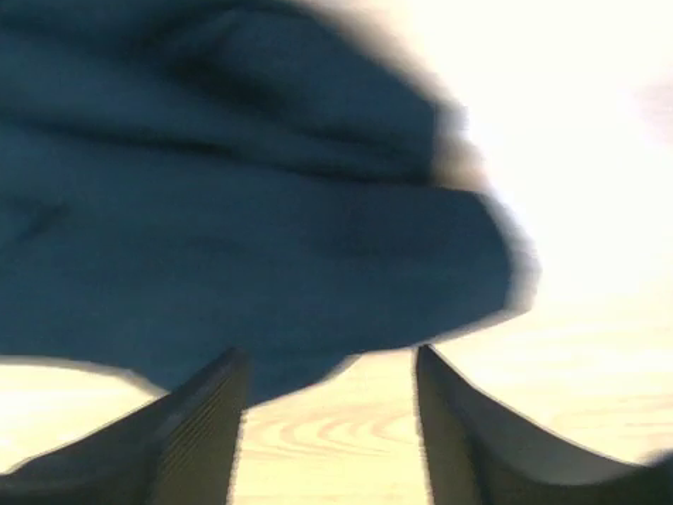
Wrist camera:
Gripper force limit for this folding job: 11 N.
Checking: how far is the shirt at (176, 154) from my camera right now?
8.1 inches
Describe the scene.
A dark blue piece of fabric, which looks like a garment, lies on a light wood-grained surface. Two dark gripper fingers reach in from the bottom edge. The upper right is very bright and washed out.
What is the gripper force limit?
11 N
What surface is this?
It is a pale surface with a visible wood grain.
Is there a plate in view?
No, there is no plate in view.
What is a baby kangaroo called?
A joey
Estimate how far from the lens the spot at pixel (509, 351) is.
9.7 inches
